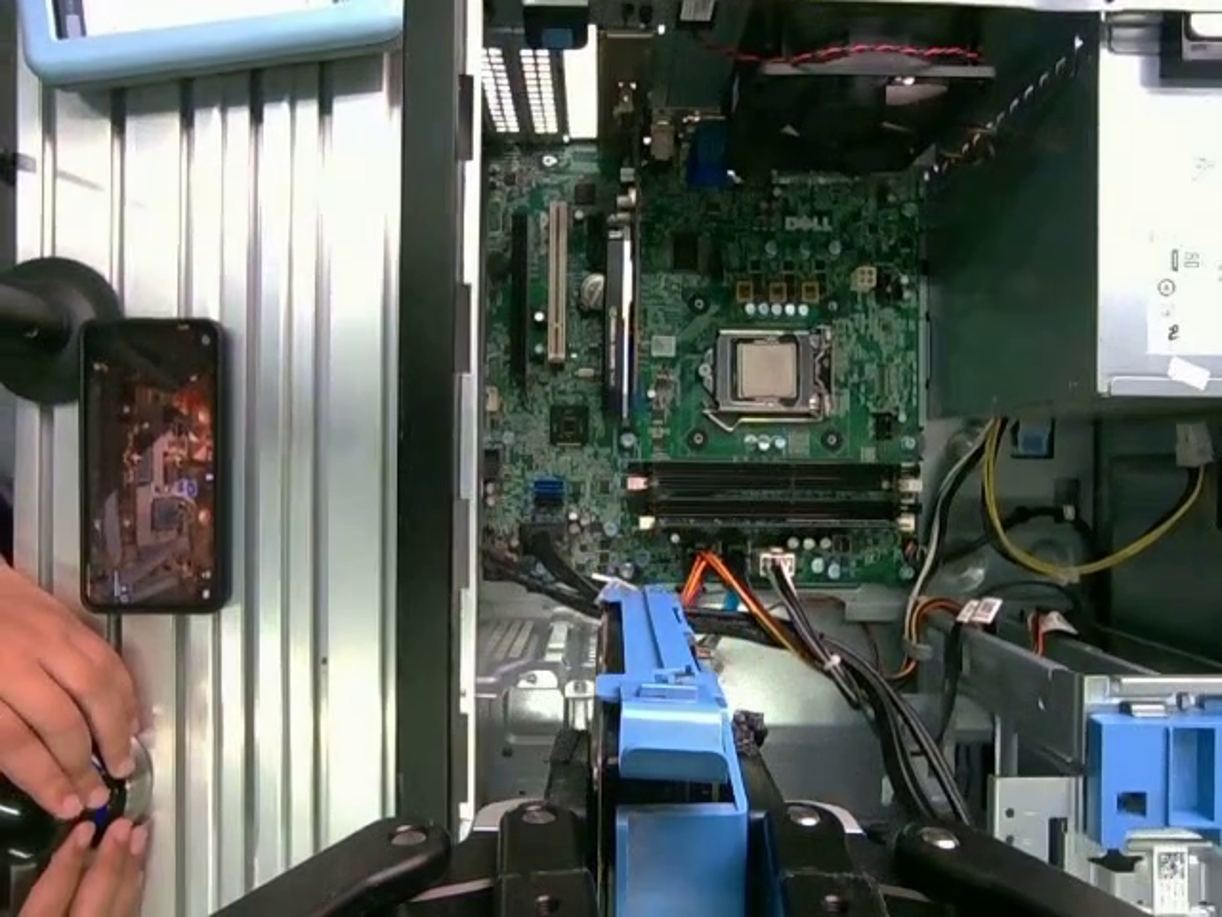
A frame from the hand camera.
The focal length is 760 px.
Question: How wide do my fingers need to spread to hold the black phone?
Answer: 3.2 inches

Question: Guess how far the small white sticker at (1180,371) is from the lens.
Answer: 11.1 inches

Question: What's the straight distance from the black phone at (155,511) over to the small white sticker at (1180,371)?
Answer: 19.4 inches

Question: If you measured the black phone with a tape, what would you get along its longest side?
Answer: 6.4 inches

